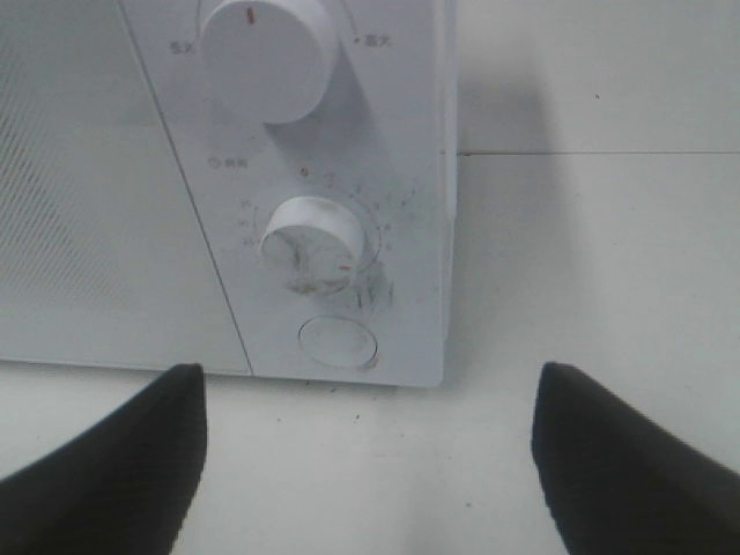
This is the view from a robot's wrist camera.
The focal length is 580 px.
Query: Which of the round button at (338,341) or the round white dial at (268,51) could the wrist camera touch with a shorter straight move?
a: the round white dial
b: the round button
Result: a
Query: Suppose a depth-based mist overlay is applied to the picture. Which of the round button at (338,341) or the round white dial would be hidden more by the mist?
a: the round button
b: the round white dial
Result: a
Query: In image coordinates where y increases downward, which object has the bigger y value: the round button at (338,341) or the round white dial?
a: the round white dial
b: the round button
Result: b
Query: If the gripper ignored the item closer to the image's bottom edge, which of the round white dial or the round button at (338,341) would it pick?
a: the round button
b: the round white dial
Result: b
